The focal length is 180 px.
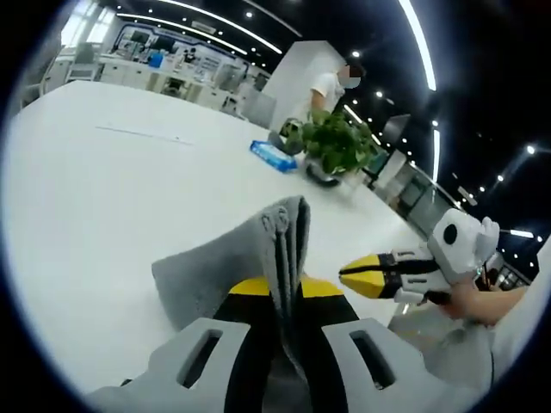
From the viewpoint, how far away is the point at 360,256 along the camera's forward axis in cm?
41.8

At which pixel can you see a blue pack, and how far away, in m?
(273, 156), 0.610 m

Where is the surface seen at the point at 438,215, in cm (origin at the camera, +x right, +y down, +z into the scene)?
(481.9, 44.9, 411.7)

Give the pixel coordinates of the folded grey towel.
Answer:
[258,258]

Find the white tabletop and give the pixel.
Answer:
(103, 189)

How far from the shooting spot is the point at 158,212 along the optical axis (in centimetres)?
20.8

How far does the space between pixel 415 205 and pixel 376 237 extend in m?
5.549

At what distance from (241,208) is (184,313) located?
221 mm

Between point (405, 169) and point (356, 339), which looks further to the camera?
point (405, 169)

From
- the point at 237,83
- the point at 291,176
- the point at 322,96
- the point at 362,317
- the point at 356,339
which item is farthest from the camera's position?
the point at 237,83

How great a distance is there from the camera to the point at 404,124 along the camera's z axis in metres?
1.530

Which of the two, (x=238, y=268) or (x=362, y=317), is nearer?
(x=238, y=268)

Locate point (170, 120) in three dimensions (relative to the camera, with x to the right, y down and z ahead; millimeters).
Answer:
(-368, -262, 472)

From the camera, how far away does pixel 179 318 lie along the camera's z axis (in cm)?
12.3

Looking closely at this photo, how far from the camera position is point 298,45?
10.297 ft

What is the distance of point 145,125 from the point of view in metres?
0.362

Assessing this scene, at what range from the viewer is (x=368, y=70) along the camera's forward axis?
3078mm

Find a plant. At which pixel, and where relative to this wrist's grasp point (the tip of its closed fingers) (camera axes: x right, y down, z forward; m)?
[331,148], offset (0.179, -0.240, 0.500)

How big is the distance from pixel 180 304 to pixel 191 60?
6.177 meters

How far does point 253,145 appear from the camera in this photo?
627 mm

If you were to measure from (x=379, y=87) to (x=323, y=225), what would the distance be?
480.2 cm
